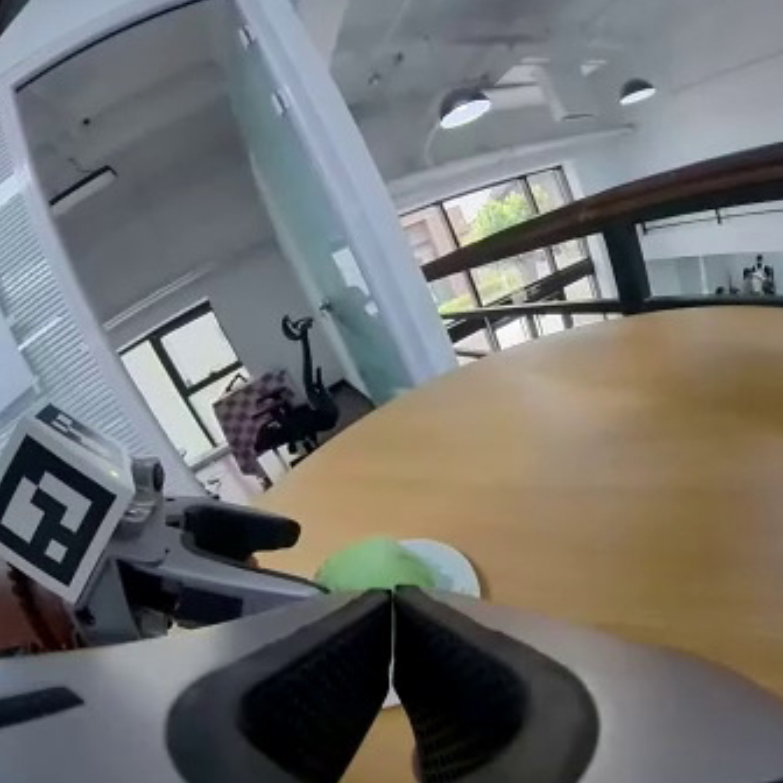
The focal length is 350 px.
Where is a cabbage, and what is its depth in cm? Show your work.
Position in the image: (376, 565)
Edges: (319, 567), (422, 561)
Size in pixels = √((422 - 319)² + (567 - 561)²) = 103 px
Real size ≈ 7.7 cm
Depth = focal length × real size / size in pixels = 350 × 7.7 / 103 = 26.2 cm
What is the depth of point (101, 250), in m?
2.800
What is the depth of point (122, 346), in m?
3.244
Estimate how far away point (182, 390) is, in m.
3.776
